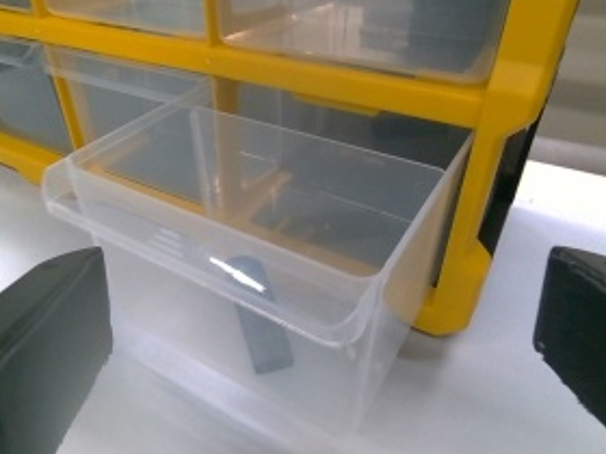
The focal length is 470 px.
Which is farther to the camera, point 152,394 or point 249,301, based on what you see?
point 152,394

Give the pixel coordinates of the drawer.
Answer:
(256, 258)

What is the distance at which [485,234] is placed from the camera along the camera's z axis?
0.202 metres

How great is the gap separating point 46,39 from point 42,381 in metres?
0.251

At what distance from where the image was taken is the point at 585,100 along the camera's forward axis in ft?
4.115

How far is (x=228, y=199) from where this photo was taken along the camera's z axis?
22.8 cm

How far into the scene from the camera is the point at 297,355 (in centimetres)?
16.0

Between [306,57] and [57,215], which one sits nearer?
[57,215]

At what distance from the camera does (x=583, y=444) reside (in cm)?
18.5

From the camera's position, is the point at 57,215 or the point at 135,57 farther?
the point at 135,57

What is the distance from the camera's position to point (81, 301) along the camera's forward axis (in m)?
0.080

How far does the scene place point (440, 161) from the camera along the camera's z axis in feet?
0.631

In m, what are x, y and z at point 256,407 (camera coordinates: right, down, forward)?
(-0.020, 0.076, 0.196)

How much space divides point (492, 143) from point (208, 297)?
0.113 metres

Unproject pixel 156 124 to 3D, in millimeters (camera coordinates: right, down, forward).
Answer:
(-60, -42, 191)

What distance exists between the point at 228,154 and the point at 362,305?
0.123m

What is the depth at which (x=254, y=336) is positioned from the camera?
17.0 centimetres

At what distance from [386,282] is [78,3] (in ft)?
0.753
